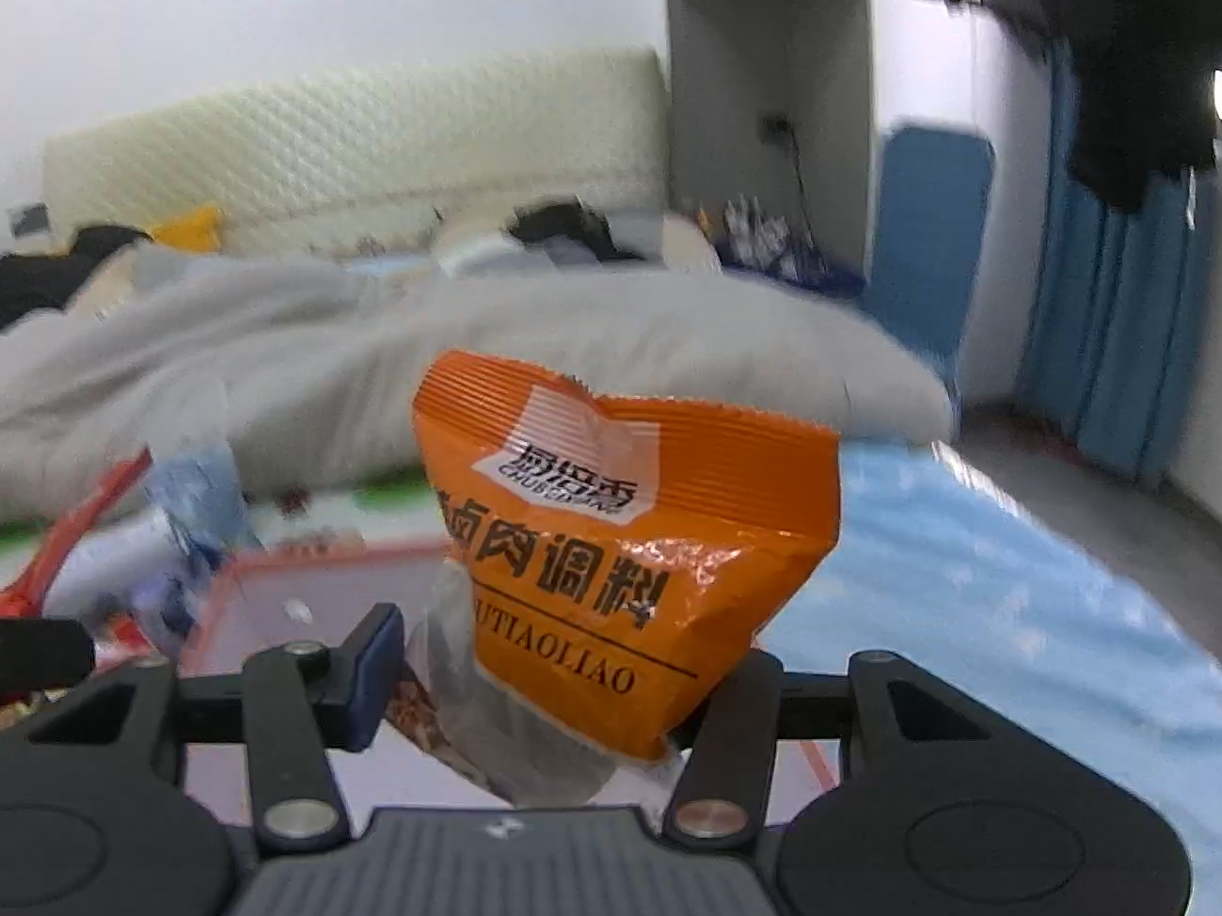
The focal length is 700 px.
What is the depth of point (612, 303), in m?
0.872
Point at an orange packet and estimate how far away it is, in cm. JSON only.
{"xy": [629, 542], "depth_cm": 9.9}
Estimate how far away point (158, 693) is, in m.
0.077
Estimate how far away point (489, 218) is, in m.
1.694
